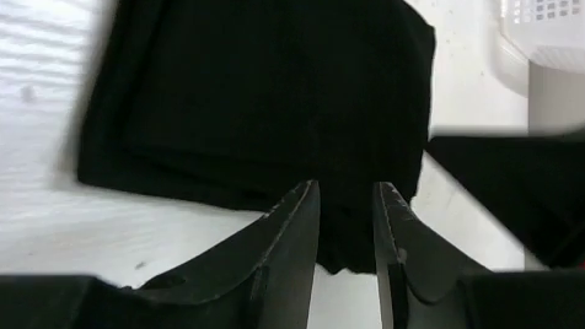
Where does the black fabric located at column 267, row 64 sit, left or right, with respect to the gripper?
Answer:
left
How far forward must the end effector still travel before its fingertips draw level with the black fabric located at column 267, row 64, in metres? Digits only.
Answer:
0.087
